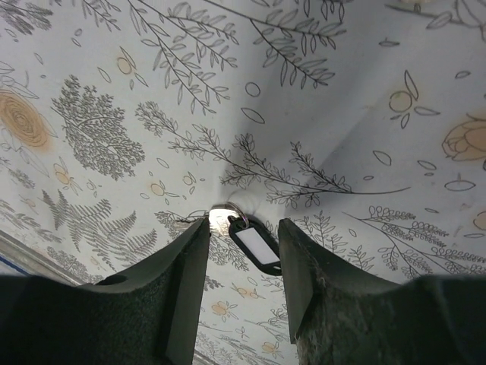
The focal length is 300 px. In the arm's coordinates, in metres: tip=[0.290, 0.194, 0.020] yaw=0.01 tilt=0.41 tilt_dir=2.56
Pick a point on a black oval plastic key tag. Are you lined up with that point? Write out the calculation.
Black oval plastic key tag: at (250, 235)
Spot straight below the gripper: (253, 206)
Error right in the image ~ 0.000 m
Error up in the image ~ -0.020 m
Image right, in the arm's axes = (cos(yaw), sin(yaw)) = (cos(0.01), sin(0.01)) = (1.000, 0.010)
Image up, in the arm's axes = (-sin(yaw), cos(yaw)) = (-0.010, 1.000)
Move = error right * image right + error up * image up = 0.000 * (1.000, 0.010) + (-0.020) * (-0.010, 1.000) = (0.000, -0.020) m
Target = tip + move = (0.290, 0.194) + (0.000, -0.020) = (0.290, 0.174) m
Length of the move = sqrt(0.000**2 + (-0.020)**2) = 0.02000 m
Lined up (within 0.02 m)? 0.02000 >= 0.02, so no
